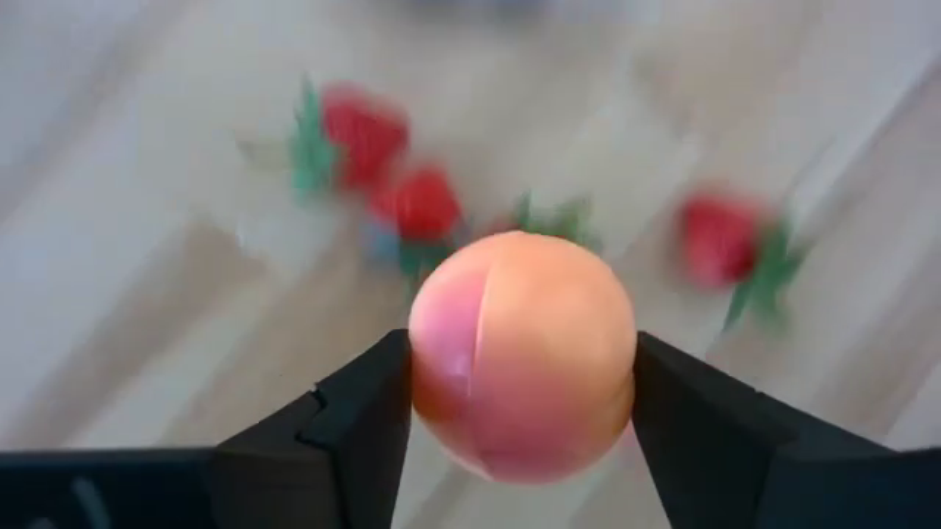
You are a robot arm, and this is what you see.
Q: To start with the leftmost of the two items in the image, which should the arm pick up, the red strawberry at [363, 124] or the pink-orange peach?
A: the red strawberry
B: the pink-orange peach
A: A
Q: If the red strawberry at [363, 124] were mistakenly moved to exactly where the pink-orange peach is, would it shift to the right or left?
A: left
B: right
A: B
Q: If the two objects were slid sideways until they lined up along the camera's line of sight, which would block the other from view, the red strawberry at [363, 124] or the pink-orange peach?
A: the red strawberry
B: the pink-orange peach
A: B
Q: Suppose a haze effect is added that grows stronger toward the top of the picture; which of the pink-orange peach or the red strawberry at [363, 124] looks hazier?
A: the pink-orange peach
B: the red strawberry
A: B
